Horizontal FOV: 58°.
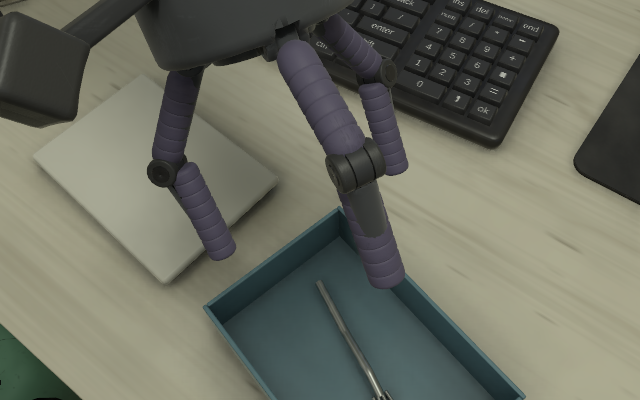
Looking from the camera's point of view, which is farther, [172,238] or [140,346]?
[172,238]

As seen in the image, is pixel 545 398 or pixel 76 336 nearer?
pixel 545 398

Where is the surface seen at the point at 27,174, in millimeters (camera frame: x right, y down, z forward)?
(-232, -20, 457)

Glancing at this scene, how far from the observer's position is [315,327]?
1.252 feet

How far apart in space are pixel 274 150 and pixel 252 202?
57 mm

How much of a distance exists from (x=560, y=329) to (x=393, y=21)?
0.282 metres

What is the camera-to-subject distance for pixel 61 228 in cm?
43.1

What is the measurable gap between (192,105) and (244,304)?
17.9cm

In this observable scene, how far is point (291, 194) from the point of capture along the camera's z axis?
1.436 feet

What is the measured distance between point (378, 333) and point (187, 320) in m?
0.129

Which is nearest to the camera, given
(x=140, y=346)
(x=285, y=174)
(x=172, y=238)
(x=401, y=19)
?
(x=140, y=346)

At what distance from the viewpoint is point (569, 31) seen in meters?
0.511

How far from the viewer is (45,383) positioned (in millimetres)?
965

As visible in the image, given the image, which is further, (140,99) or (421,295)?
(140,99)

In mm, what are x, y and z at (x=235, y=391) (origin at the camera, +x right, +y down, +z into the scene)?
(-54, 122, 366)

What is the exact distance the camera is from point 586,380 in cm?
36.0

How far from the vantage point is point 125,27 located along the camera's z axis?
1.760 ft

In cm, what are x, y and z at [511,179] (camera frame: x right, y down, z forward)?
(14.5, -1.6, 43.7)

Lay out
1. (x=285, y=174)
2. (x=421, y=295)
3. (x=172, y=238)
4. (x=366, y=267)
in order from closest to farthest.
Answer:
(x=366, y=267) → (x=421, y=295) → (x=172, y=238) → (x=285, y=174)

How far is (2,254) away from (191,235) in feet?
0.468

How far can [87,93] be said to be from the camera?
1.631 feet

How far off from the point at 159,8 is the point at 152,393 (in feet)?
0.860

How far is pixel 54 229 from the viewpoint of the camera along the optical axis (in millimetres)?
431
